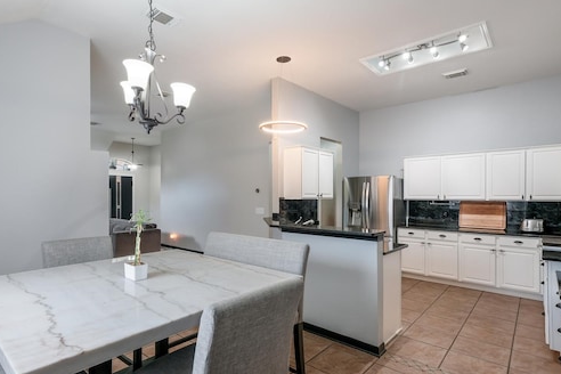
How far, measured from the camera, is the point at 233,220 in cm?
586

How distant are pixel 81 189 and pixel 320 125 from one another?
11.8ft

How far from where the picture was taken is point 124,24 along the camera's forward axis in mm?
2873

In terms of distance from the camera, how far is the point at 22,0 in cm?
230

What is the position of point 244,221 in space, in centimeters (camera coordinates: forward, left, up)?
(565, 68, -65)

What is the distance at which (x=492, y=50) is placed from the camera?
12.0 feet

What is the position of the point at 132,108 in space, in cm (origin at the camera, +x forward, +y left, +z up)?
(208, 103, 54)

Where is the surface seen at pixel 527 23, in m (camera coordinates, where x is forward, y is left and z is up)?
(3.11, -2.28, 1.52)

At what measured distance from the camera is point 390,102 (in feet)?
18.2

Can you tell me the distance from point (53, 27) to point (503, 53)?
473 centimetres

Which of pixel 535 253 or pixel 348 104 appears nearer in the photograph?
pixel 535 253

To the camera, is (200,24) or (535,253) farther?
(535,253)

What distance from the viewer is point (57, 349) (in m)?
0.89

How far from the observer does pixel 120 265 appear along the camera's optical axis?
1.92 m

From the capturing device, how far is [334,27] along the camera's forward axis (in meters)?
3.04

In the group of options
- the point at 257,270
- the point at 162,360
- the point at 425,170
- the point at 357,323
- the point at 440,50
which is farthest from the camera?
the point at 425,170

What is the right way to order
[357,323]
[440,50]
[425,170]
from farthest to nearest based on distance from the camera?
[425,170] → [440,50] → [357,323]

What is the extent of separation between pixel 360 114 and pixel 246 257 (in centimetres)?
482

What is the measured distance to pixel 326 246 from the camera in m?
2.89

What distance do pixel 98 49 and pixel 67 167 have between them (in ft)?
4.79

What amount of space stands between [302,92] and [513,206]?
11.5 feet

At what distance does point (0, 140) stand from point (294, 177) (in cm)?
311

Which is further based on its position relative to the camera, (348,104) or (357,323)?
(348,104)
